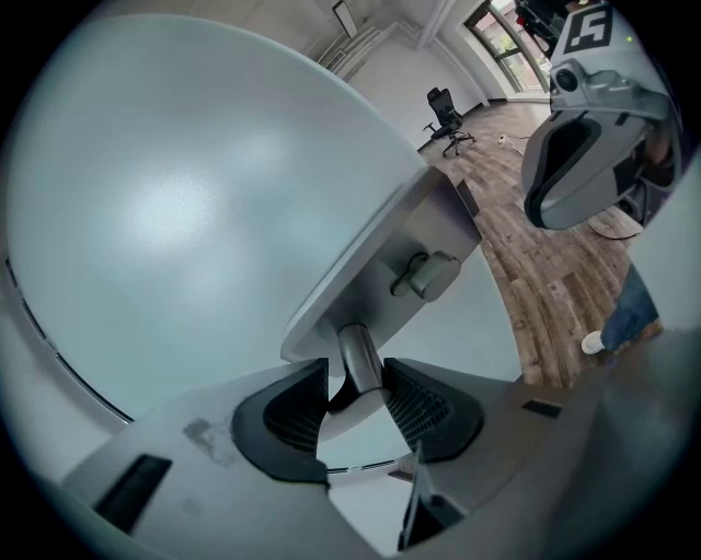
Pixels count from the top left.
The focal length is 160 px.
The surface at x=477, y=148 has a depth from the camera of 1.70 metres.
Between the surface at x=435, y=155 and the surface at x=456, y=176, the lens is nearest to the surface at x=456, y=176.
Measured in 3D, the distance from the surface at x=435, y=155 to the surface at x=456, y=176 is 1.37 metres.
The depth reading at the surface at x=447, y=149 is 2.38 metres.
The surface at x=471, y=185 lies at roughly 1.53 metres from the camera.
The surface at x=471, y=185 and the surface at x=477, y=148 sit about 0.98 metres from each other.
